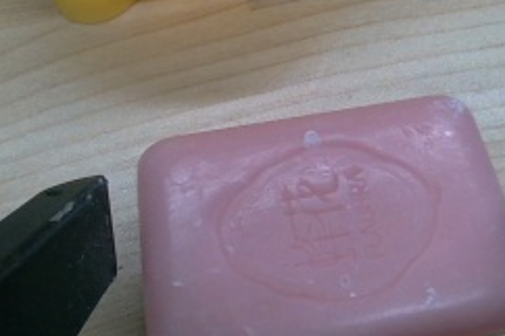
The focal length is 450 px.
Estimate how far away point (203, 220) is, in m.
0.09
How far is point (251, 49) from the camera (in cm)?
13.8
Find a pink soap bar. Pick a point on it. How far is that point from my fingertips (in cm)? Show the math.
Where the fingertips would meet: pixel (316, 199), depth ≈ 11.4 cm
Pink soap bar: pixel (334, 257), depth ≈ 8.8 cm
Forward = object depth - fingertip depth = 8.8 - 11.4 = -2.6 cm
Right of the fingertips ≈ 0.1 cm
Down from the fingertips ≈ 1.0 cm
Total distance = √(forward² + right² + down²) = √((-2.6)² + 0.1² + 1.0²) = 2.8 cm
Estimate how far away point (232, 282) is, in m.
0.09
